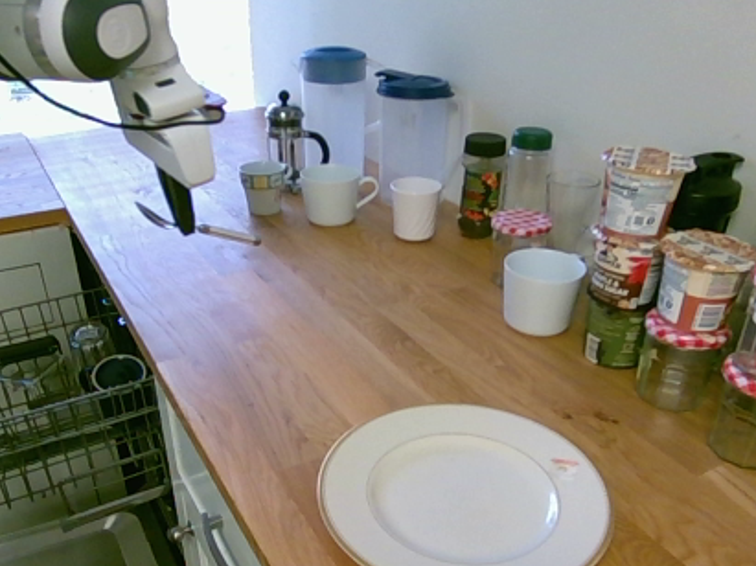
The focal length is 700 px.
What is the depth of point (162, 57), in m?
0.763
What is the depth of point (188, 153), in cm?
77.5
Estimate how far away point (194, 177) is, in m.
0.790
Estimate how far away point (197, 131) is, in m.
0.772
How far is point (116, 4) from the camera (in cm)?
66.8
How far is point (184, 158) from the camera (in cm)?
77.5
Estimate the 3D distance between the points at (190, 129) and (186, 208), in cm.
14.6
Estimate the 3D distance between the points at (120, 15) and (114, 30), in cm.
1.6
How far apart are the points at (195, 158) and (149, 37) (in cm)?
12.7
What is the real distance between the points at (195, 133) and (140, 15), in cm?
12.4
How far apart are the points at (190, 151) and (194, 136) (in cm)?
1.6
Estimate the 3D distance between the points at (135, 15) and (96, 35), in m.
0.055
